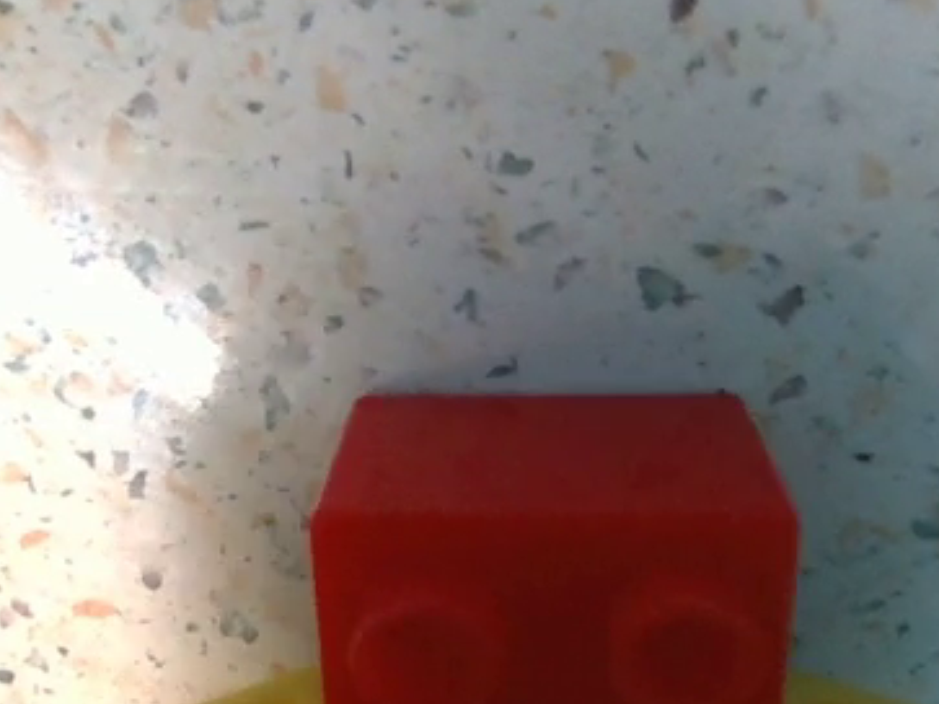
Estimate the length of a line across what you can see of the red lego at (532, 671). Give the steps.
Real size ≈ 3.1 cm
Endpoints: (324, 671), (785, 671)
Size in the image = 785 − 324 = 461 px
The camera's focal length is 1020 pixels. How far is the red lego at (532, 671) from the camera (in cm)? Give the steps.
Depth = focal length × real size ÷ size in the image = 1020 × 3.1 ÷ 461 = 6.9 cm
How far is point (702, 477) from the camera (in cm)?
6.9
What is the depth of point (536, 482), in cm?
6.8
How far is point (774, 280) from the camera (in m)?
0.08
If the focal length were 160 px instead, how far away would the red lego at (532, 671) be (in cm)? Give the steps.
Depth = focal length × real size ÷ size in the image = 160 × 3.1 ÷ 461 = 1.1 cm
